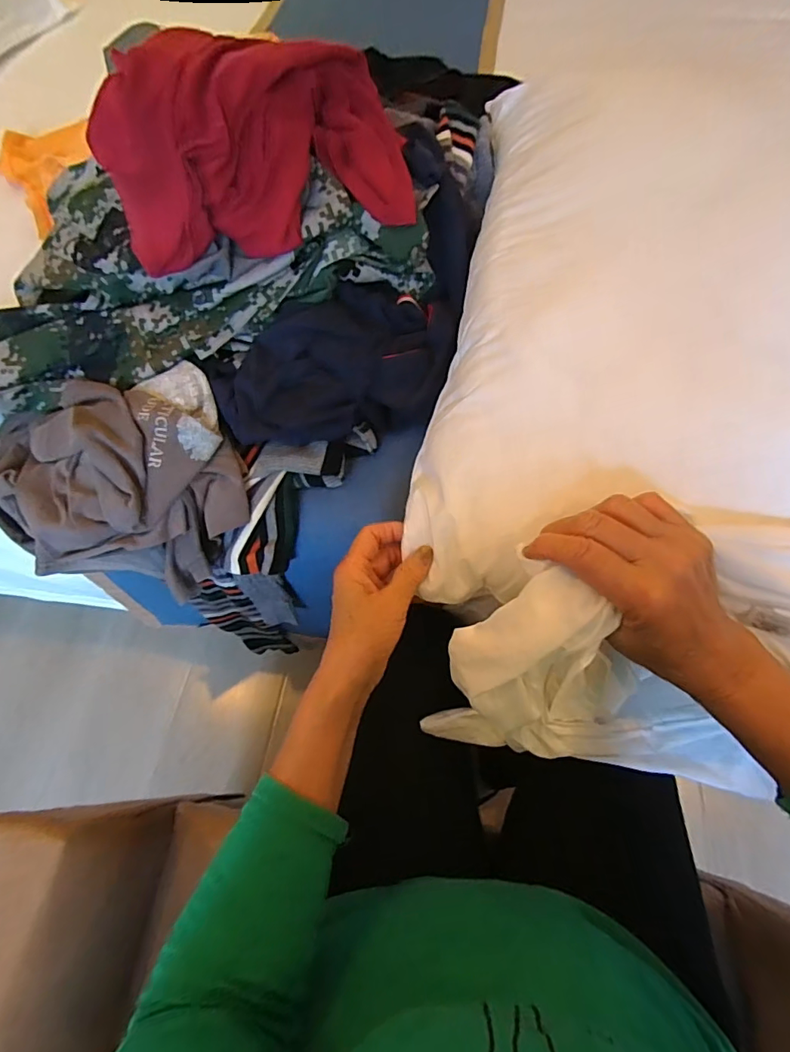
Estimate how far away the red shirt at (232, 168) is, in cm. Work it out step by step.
Endpoints: (88, 147), (402, 147)
True size ≈ 28.8 cm
Apparent size = 402 − 88 = 314 px
Focal length ≈ 490 px
Depth = focal length × true size ÷ apparent size = 490 × 28.8 ÷ 314 = 44.9 cm
